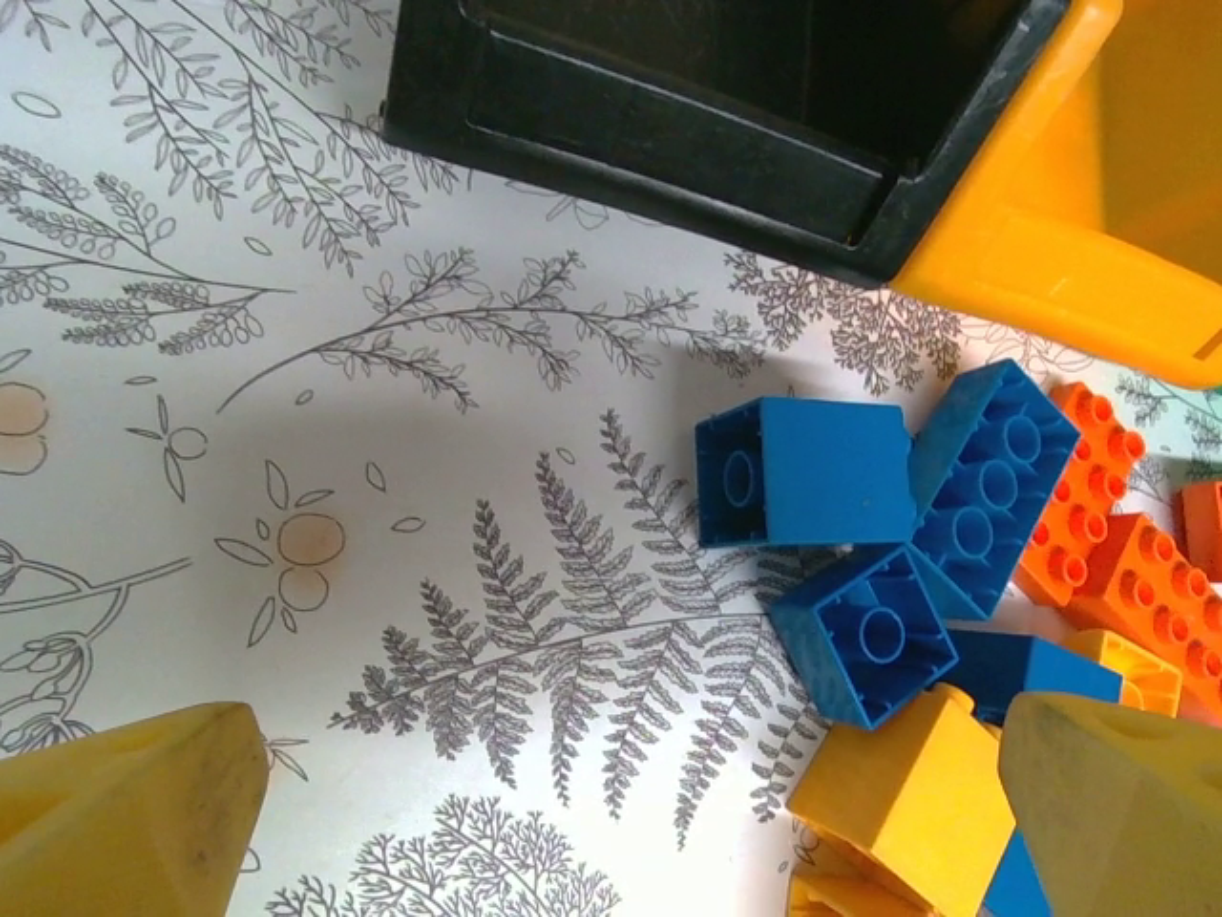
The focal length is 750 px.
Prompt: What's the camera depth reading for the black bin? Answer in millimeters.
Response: The z-distance from the camera to the black bin is 156 mm.

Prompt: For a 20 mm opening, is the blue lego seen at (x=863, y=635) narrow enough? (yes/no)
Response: no

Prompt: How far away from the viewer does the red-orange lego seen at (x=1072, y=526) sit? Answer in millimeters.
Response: The red-orange lego seen at (x=1072, y=526) sits 215 mm from the camera.

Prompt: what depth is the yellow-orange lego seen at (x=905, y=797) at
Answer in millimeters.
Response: The yellow-orange lego seen at (x=905, y=797) lies at roughly 157 mm from the camera.

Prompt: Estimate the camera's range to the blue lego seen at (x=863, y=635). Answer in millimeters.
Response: In camera coordinates, the blue lego seen at (x=863, y=635) has a depth of 179 mm.

